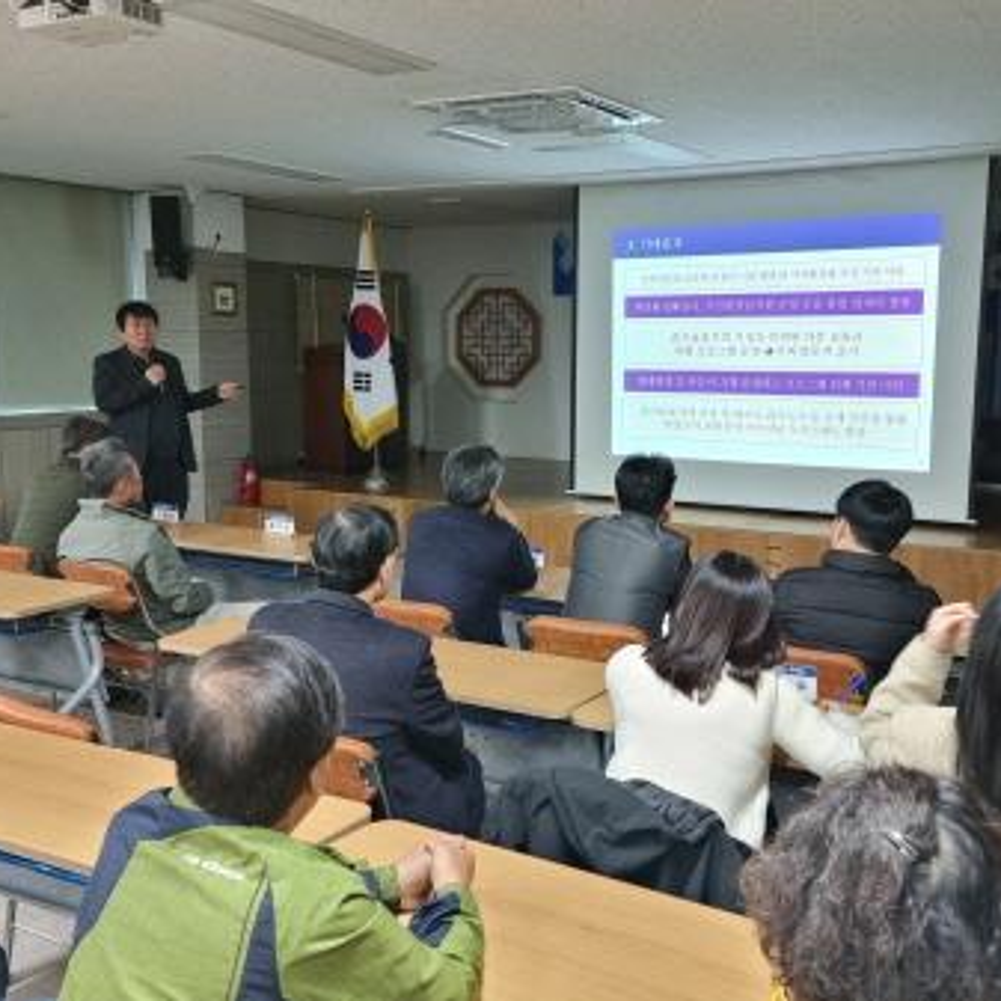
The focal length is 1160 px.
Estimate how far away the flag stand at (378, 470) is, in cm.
843.8
